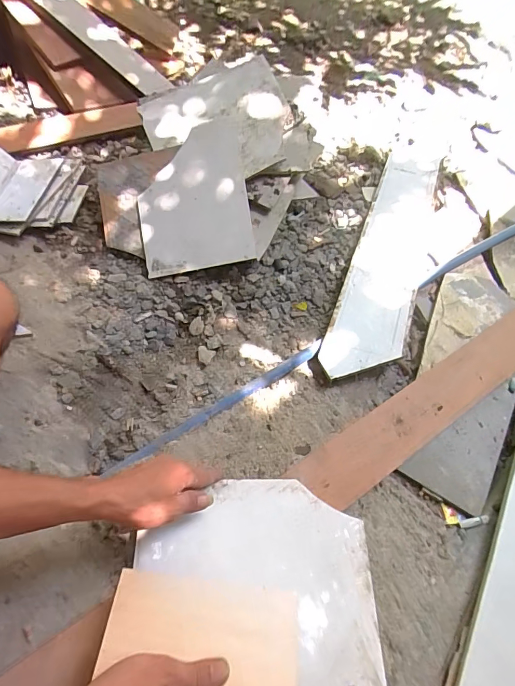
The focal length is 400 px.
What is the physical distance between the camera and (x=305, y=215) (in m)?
0.948

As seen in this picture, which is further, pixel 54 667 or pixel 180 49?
pixel 180 49

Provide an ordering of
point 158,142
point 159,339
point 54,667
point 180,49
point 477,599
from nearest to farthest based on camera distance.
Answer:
point 54,667 → point 477,599 → point 159,339 → point 158,142 → point 180,49

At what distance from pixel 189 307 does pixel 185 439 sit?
10.39 inches

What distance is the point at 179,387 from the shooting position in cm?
69.0

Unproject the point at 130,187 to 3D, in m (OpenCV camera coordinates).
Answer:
(-0.265, -0.325, 0.838)

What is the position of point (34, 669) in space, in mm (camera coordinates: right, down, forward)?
(-244, 358, 441)

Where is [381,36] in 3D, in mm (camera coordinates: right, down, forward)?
(449, -1113, 1456)

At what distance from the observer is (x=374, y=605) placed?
1.648ft

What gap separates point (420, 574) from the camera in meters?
0.549

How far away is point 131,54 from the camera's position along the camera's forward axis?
1.047 m

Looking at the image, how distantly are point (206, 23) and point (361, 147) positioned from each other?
2.482ft

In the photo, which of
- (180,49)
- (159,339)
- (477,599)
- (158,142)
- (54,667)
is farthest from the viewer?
(180,49)

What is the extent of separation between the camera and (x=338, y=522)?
0.540m

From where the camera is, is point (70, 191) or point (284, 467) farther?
point (70, 191)

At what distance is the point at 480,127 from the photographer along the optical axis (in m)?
1.183

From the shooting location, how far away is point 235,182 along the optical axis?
31.41 inches

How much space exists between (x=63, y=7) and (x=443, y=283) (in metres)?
1.136

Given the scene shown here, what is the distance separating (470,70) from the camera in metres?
1.375

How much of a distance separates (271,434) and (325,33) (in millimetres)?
1527

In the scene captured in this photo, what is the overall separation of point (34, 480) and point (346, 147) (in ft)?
3.587

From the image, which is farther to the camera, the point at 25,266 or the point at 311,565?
the point at 25,266

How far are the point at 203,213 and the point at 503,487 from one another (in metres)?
0.702
